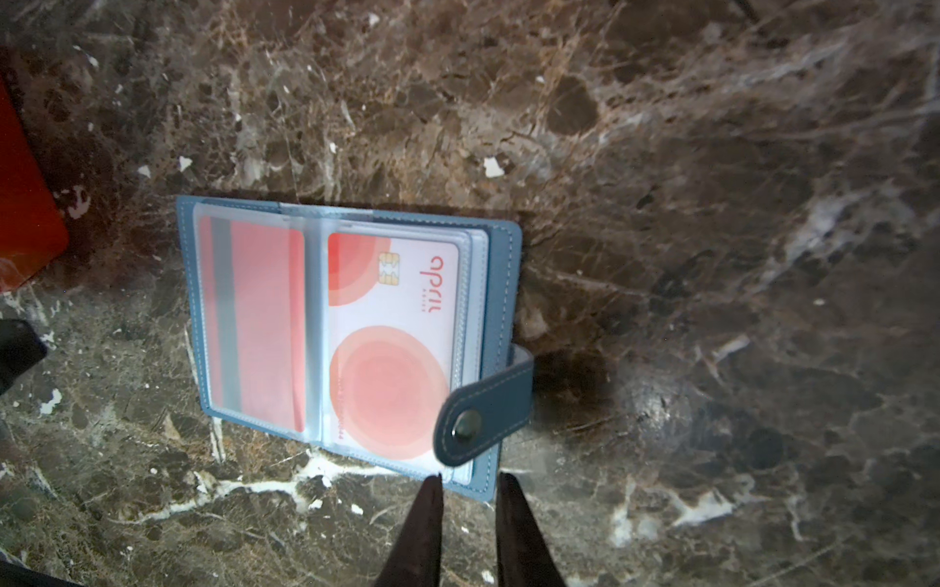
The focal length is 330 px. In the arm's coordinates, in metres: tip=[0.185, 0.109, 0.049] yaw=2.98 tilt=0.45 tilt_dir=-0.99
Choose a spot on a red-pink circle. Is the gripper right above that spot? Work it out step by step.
Red-pink circle: pixel (389, 388)
Spot straight below the gripper: (494, 423)
Error right in the picture ≈ -0.041 m
Error up in the picture ≈ 0.013 m
Picture right, in the arm's axes = (cos(yaw), sin(yaw)) = (cos(2.98), sin(2.98)) = (-0.987, 0.161)
Picture up, in the arm's axes = (-sin(yaw), cos(yaw)) = (-0.161, -0.987)
Move = error right × picture right + error up × picture up = -0.041 × (-0.987, 0.161) + 0.013 × (-0.161, -0.987) = (0.038, -0.019) m
Goal = tip + move = (0.185, 0.109) + (0.038, -0.019) = (0.223, 0.090) m
Distance to move = √(0.038² + (-0.019)²) = 0.042 m
Lined up (within 0.02 m)? 0.042 ≥ 0.02, so no
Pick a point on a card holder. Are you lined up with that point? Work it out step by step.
Card holder: pixel (256, 259)
Spot straight below the gripper: (494, 423)
Error right in the picture ≈ -0.099 m
Error up in the picture ≈ 0.061 m
Picture right, in the arm's axes = (cos(yaw), sin(yaw)) = (cos(2.98), sin(2.98)) = (-0.987, 0.161)
Picture up, in the arm's axes = (-sin(yaw), cos(yaw)) = (-0.161, -0.987)
Move = error right × picture right + error up × picture up = -0.099 × (-0.987, 0.161) + 0.061 × (-0.161, -0.987) = (0.088, -0.076) m
Goal = tip + move = (0.185, 0.109) + (0.088, -0.076) = (0.273, 0.033) m
Distance to move = √(0.088² + (-0.076)²) = 0.116 m
Lined up (within 0.02 m)? 0.116 ≥ 0.02, so no
